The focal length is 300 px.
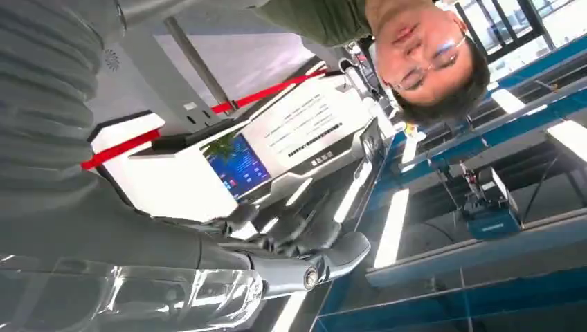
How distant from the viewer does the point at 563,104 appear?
3.076 meters

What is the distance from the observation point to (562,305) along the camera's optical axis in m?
1.582

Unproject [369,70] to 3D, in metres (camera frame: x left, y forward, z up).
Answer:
(-0.467, 1.857, 0.606)

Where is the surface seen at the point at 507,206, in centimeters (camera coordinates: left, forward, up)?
(-121.3, 168.4, -21.8)

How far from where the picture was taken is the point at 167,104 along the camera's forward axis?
125.1cm

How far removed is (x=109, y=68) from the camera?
1.317 m

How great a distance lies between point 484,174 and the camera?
176.3cm

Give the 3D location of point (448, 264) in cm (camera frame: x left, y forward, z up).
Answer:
(-107.8, 207.2, -67.3)

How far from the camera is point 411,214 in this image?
3.166 metres

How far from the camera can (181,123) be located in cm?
125.2

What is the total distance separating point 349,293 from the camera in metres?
2.537

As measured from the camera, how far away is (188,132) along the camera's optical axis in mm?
1254
